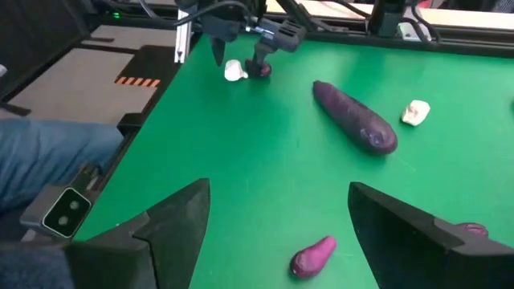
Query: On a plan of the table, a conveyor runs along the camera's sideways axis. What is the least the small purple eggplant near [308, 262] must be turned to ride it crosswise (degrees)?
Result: 63°
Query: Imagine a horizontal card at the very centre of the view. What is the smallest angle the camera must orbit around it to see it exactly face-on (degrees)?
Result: 39°
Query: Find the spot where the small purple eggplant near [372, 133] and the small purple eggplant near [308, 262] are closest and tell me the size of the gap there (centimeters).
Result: 12.4 cm
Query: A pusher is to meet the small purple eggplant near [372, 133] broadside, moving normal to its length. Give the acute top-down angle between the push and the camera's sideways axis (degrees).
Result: 28°
